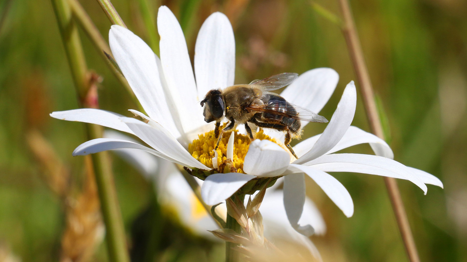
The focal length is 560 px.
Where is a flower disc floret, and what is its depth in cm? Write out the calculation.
Location: (209, 144)
Endpoints: (188, 151), (282, 145)
Size in the image = √((282 - 188)² + (151 - 145)²) = 94 px
True size ≈ 1.1 cm
Depth = focal length × true size / size in the image = 560 × 1.1 / 94 = 6.6 cm
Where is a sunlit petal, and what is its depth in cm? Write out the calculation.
Location: (178, 70)
Endpoints: (163, 6), (192, 129)
Size in the image = √((192 - 163)² + (129 - 6)²) = 126 px
True size ≈ 1.5 cm
Depth = focal length × true size / size in the image = 560 × 1.5 / 126 = 6.7 cm
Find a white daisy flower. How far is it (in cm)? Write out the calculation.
Location: (244, 158)
Endpoints: (53, 113), (440, 186)
Size in the image = √((440 - 53)² + (186 - 113)²) = 394 px
True size ≈ 4.5 cm
Depth = focal length × true size / size in the image = 560 × 4.5 / 394 = 6.4 cm
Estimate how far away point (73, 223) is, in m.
0.071
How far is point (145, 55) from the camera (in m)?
0.064
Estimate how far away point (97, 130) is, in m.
0.066
